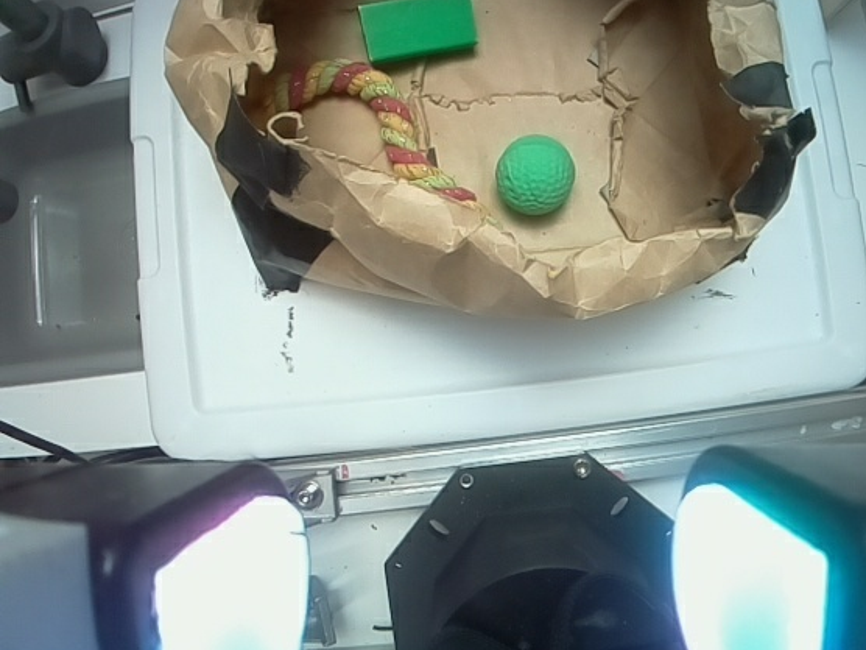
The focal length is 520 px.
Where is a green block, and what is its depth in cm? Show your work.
Position in the image: (416, 25)
Endpoints: (363, 35), (474, 18)
Apparent size = √((474 - 363)² + (35 - 18)²) = 112 px
Physical size ≈ 6.2 cm
Depth = focal length · physical size / apparent size = 520 · 6.2 / 112 = 28.8 cm
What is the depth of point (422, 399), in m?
0.284
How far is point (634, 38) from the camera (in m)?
0.292
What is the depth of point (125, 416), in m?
0.288
